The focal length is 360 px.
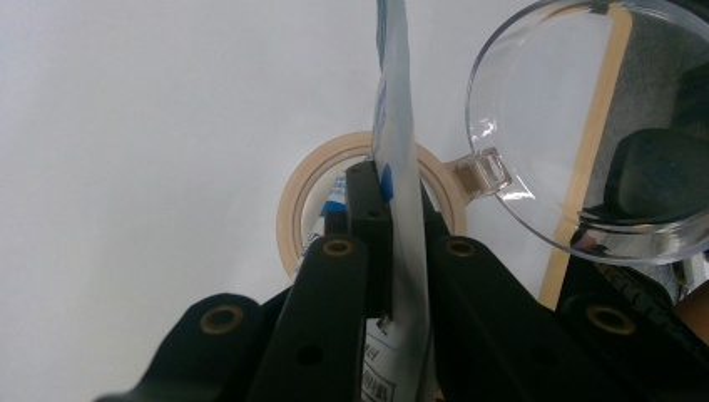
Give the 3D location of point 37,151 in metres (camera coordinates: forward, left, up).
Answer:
(0.220, 0.193, 0.030)

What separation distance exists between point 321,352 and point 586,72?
1.025 feet

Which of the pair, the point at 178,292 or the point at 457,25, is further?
the point at 457,25

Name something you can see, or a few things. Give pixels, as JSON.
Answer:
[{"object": "clear hinged lid", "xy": [586, 126]}]

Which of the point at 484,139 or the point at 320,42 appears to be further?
the point at 320,42

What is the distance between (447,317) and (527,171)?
0.743 feet

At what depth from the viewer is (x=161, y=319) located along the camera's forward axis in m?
0.22

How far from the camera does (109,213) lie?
0.729 feet

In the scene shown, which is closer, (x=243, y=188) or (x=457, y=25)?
(x=243, y=188)

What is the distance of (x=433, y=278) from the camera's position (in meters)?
0.08

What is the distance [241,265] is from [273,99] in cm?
11.0

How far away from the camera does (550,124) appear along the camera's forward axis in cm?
26.9

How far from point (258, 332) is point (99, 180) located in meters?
0.22

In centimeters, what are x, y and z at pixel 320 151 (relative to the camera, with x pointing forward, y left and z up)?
(14.9, 1.4, 2.0)

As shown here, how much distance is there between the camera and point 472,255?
3.03 inches

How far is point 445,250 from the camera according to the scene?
7.9 centimetres

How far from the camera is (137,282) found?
0.22 meters

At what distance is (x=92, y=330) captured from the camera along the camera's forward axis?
0.22 metres
